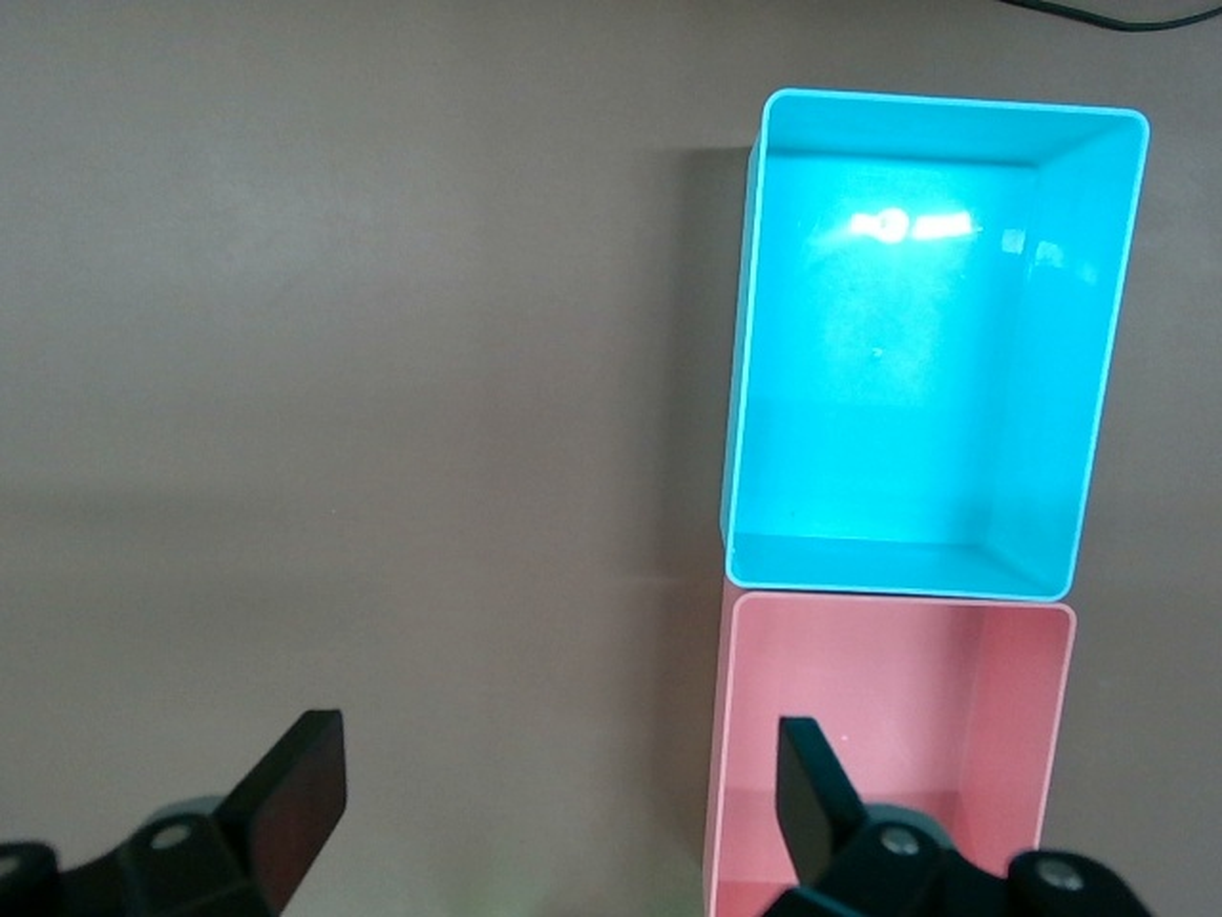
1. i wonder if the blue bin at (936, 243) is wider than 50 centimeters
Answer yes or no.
no
